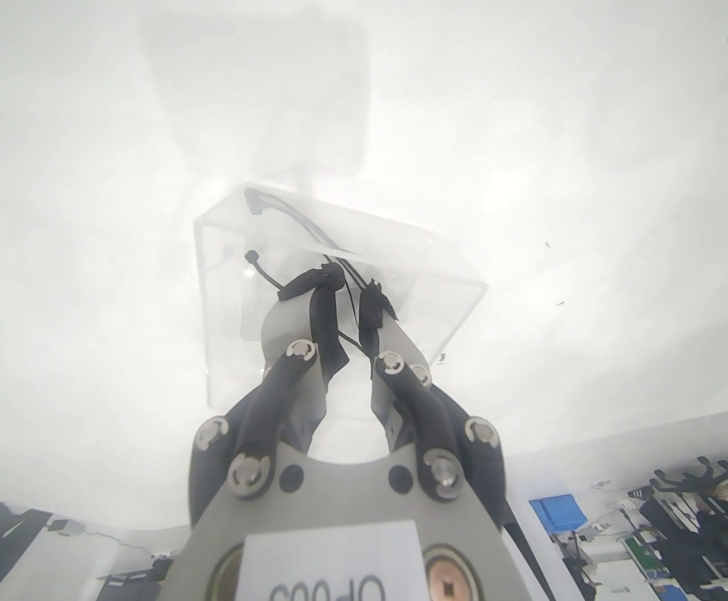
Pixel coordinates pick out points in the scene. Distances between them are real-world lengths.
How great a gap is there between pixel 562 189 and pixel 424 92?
2.99 inches

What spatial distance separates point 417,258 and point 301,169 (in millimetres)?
68

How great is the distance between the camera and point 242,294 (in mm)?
136

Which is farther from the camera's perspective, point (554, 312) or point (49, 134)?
point (554, 312)

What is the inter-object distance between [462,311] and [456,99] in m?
0.105

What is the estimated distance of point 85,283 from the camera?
0.416ft

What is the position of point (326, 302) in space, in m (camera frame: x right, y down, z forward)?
(-0.011, 0.002, 0.115)

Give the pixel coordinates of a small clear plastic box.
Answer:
(424, 267)

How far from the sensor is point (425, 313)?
0.152 meters

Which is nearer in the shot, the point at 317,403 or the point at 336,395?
the point at 317,403

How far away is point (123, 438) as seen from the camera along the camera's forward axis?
212 mm

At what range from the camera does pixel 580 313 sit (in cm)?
16.0

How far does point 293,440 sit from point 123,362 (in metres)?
0.153

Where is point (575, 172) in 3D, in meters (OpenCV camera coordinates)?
(0.097, -0.054, 0.110)

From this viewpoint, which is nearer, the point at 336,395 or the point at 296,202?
the point at 296,202

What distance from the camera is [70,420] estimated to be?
0.194 meters

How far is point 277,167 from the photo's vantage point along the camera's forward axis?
0.334 ft

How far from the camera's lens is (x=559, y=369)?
193 mm

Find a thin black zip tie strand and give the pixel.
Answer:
(349, 297)
